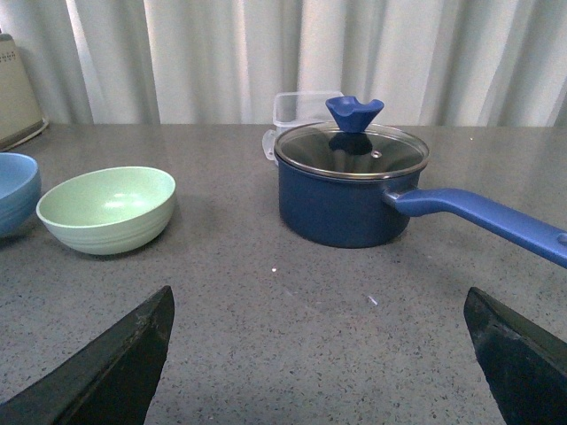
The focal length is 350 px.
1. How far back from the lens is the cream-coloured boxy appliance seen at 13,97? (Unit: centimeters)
66.4 cm
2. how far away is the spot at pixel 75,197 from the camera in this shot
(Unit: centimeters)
40.2 cm
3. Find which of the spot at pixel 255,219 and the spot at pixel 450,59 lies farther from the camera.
The spot at pixel 450,59
